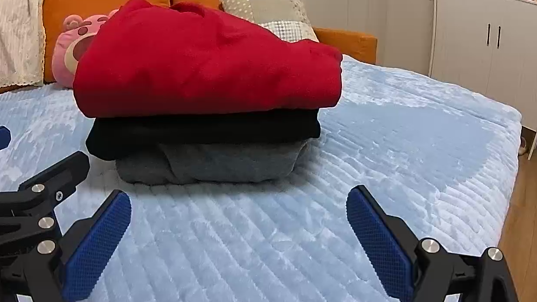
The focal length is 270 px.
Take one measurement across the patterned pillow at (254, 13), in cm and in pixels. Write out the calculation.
Real size ~ 38.8 cm
Edge pixels: (223, 9), (310, 22)
Size in pixels = sqrt((310 - 223)**2 + (22 - 9)**2) = 88 px
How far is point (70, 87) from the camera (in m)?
0.792
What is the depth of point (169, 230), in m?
0.223
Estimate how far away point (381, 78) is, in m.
0.716
